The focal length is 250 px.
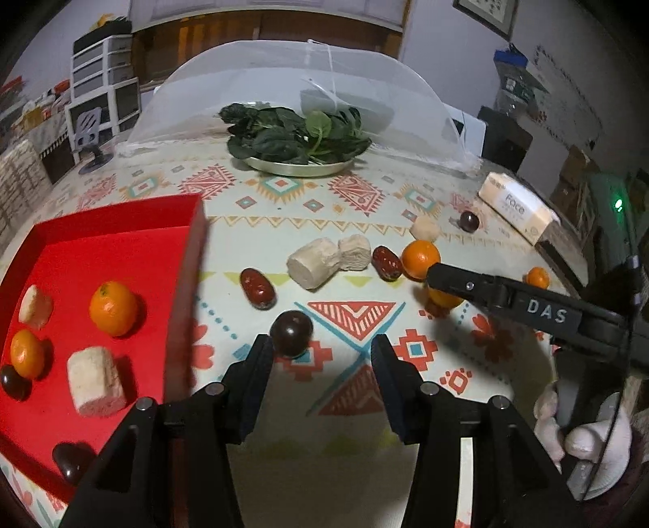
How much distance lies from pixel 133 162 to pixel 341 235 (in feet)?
1.195

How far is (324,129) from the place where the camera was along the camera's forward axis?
0.923ft

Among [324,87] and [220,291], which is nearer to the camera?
[220,291]

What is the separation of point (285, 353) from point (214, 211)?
0.540ft

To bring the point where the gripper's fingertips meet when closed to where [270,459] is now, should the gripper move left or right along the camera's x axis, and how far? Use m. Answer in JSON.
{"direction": "left", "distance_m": 0.027}

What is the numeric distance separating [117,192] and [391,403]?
36.8 cm

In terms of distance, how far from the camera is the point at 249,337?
0.150m

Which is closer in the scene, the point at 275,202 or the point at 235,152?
the point at 275,202

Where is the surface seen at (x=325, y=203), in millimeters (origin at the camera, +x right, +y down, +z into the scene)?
(3, -77, 262)

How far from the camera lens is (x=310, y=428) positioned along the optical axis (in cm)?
11.8

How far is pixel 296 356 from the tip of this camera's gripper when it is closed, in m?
0.023

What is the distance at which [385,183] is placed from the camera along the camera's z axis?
0.323m

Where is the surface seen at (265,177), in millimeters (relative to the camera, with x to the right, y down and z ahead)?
(-70, -119, 282)

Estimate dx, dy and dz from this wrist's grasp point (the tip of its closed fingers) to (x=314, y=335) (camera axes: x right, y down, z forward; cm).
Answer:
(-0.5, 0.4, 2.8)

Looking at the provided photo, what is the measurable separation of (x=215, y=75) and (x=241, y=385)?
0.523m

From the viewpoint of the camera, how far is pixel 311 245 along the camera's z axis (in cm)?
17.5

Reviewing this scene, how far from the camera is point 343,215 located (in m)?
0.252

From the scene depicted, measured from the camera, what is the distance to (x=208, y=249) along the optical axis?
19.3 centimetres

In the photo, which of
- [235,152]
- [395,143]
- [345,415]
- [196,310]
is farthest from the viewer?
[395,143]

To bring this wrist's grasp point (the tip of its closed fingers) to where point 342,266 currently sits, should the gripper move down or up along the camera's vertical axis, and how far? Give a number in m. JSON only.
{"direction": "up", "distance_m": 0.042}

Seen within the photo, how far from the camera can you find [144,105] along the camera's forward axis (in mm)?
924

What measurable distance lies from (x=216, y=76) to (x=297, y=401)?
1.750 feet

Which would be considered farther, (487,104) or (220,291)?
(487,104)

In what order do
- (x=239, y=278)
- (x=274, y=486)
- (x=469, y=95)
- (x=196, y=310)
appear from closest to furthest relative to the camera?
(x=274, y=486) → (x=196, y=310) → (x=239, y=278) → (x=469, y=95)

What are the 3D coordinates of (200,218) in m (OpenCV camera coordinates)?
(-0.099, -0.046, 0.182)

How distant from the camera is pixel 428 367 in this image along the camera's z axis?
6.00 inches

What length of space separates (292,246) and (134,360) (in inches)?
5.97
